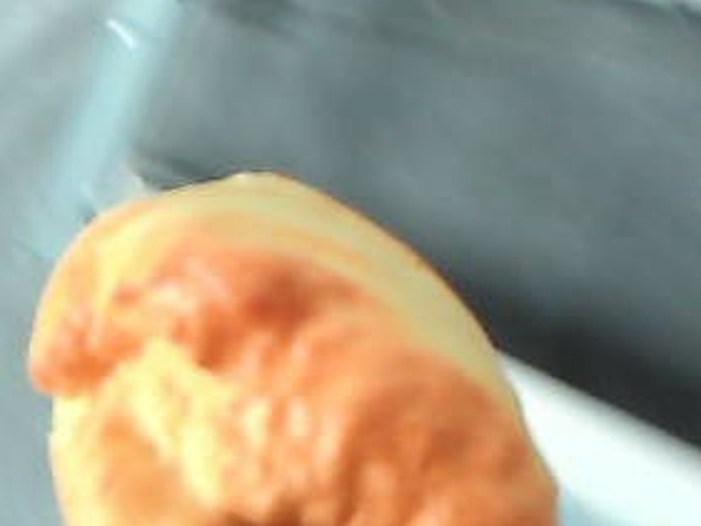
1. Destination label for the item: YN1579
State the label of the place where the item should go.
YN1579
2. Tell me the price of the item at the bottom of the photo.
I can't tell its price from the photo.
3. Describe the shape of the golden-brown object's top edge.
Its top edge is curved and rounded.
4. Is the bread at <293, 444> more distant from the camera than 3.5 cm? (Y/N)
Y
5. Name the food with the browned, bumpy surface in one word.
Bread
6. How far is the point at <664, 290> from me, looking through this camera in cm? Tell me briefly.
28.3 cm or so.
